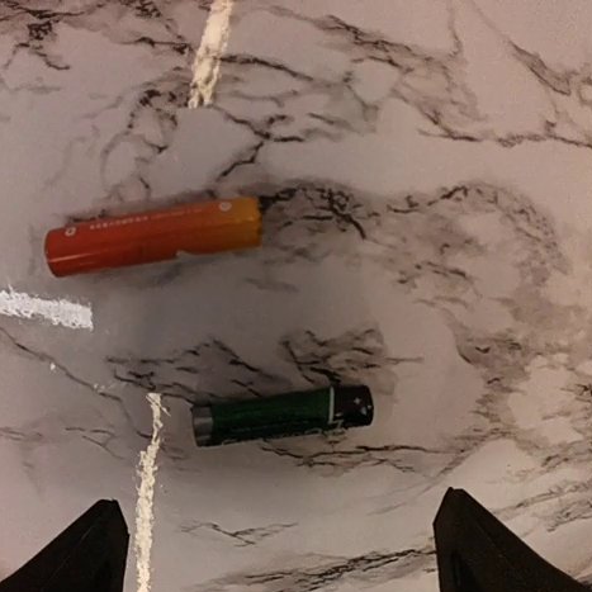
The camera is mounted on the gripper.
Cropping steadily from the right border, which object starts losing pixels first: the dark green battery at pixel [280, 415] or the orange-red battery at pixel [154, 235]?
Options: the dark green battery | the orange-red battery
the dark green battery
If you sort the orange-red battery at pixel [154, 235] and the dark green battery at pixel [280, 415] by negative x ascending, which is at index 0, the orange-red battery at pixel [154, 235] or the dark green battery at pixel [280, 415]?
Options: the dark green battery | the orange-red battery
the dark green battery
